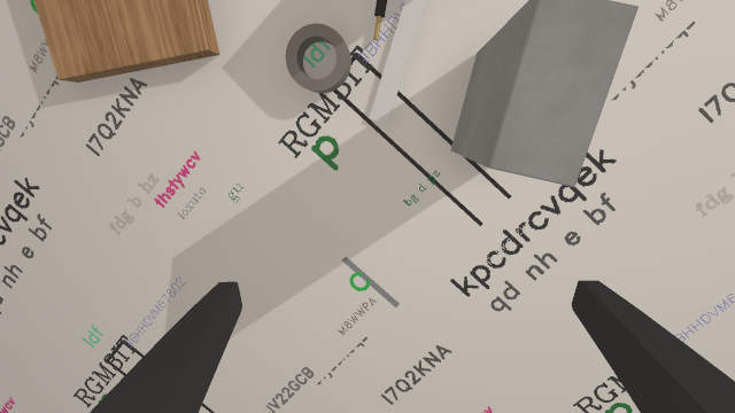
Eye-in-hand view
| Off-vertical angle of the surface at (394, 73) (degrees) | 89 |
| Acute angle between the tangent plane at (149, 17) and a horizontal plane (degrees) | 0 |
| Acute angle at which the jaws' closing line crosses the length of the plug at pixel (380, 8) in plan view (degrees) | 80 |
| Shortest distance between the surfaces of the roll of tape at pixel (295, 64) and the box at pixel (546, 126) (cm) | 10 |
